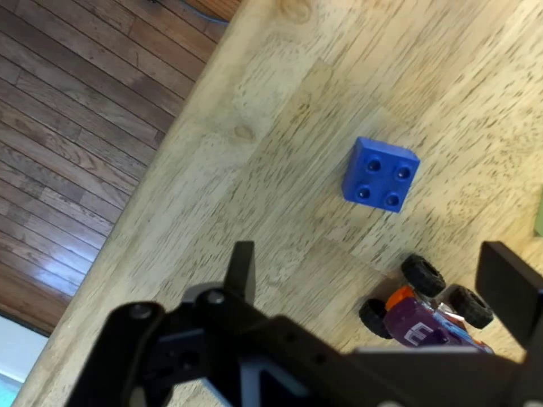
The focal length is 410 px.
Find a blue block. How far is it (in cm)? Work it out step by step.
Position in the image: (384, 163)
Opposite edges: (348, 166), (410, 184)
Size in the image = sqrt((410 - 348)**2 + (184 - 166)**2) = 65 px
Real size ~ 3.4 cm
Distance from the camera = focal length * real size / size in the image = 410 * 3.4 / 65 = 21.4 cm
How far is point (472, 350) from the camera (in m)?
0.10
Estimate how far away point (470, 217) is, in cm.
24.8
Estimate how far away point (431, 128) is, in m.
0.23
